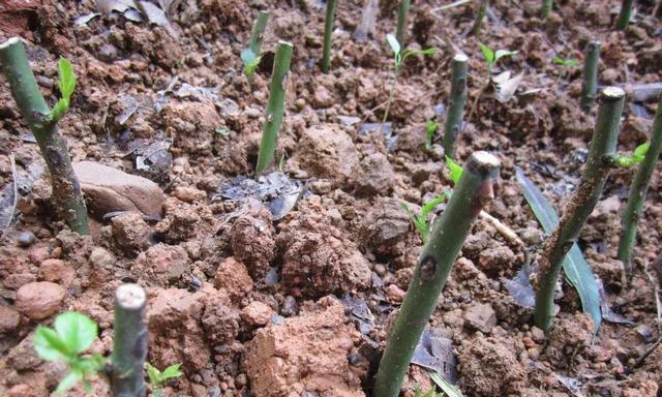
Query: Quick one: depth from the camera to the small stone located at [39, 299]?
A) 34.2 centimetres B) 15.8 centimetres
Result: A) 34.2 centimetres
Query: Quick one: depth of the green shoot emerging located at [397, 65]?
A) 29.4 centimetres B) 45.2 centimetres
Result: B) 45.2 centimetres
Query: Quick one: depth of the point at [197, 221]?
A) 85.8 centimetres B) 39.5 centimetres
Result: B) 39.5 centimetres
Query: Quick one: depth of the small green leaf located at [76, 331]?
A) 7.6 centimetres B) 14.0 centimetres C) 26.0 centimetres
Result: C) 26.0 centimetres
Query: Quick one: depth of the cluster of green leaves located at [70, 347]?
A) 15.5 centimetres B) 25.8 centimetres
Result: B) 25.8 centimetres
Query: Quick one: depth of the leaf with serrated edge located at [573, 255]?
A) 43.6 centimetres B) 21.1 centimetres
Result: A) 43.6 centimetres
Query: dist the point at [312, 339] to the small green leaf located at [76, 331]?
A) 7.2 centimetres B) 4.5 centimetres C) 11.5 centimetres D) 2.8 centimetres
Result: C) 11.5 centimetres
